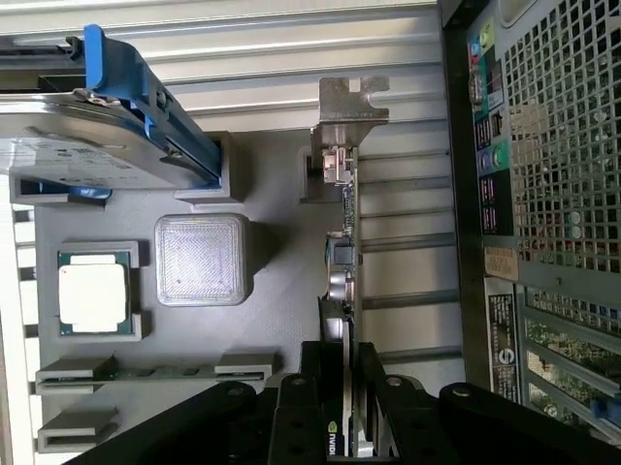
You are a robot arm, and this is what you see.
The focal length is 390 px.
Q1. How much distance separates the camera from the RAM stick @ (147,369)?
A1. 25.4 centimeters.

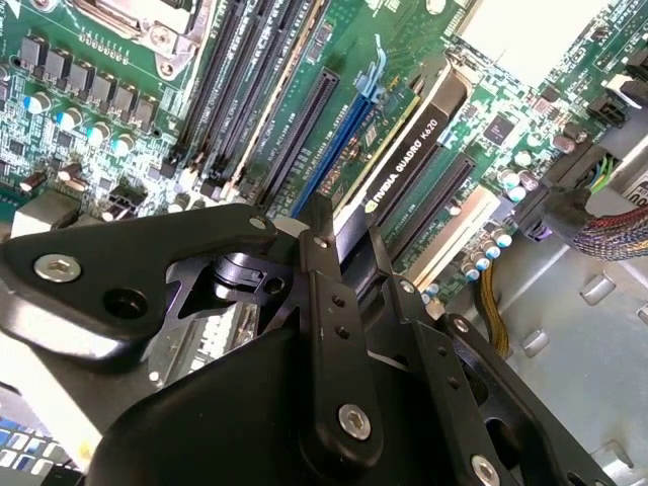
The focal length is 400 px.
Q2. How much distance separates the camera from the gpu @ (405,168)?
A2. 13.2 centimeters.

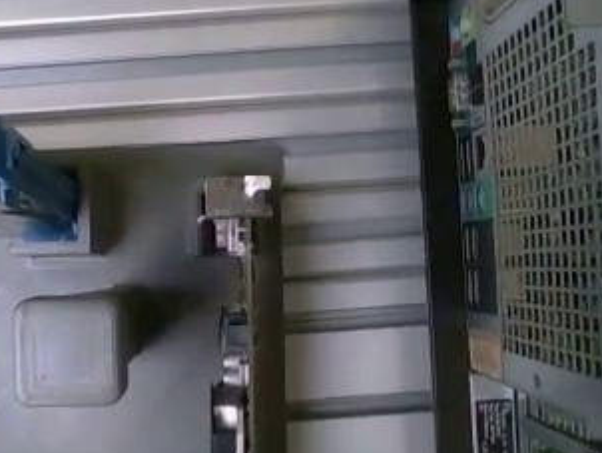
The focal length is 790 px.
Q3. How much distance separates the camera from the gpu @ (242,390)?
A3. 27.3 centimeters.

